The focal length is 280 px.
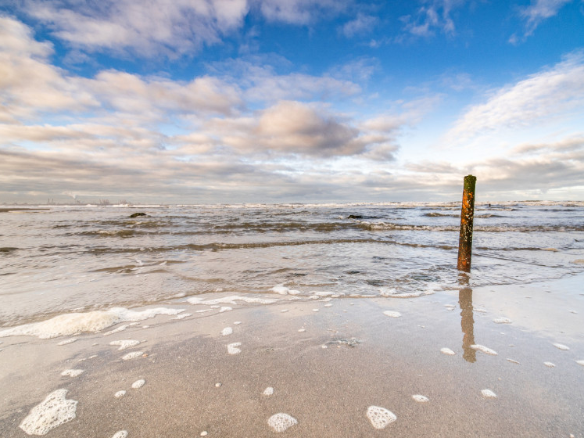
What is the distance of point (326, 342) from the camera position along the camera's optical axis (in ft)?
9.84

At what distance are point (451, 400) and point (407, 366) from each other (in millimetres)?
497

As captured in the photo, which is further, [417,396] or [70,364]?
[70,364]

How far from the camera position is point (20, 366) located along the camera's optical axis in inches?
113

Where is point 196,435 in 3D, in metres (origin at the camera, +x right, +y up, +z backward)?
(-0.58, -1.35, -1.82)

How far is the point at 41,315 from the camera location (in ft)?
13.9

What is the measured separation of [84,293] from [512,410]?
19.8 ft

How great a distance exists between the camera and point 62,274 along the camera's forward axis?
21.7 feet

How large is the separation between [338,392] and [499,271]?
5.75 metres

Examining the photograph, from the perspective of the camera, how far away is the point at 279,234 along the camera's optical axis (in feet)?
45.6

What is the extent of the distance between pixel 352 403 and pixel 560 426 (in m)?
1.33

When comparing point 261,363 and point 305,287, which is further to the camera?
point 305,287

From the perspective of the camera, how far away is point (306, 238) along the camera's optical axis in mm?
12501

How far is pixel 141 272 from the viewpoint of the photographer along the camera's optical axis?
261 inches

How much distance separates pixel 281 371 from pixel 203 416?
28.7 inches

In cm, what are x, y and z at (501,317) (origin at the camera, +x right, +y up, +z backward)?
(275, -130, -341)

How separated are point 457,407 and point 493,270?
549cm

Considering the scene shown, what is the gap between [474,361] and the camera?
244 cm

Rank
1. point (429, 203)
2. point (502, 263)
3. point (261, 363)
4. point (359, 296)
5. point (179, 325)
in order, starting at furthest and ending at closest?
point (429, 203), point (502, 263), point (359, 296), point (179, 325), point (261, 363)

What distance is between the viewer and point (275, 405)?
205 centimetres

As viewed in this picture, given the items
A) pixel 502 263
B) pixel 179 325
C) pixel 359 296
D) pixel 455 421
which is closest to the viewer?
pixel 455 421

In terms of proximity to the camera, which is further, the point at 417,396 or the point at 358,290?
the point at 358,290

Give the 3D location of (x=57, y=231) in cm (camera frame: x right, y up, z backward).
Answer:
(-1192, -65, -1583)
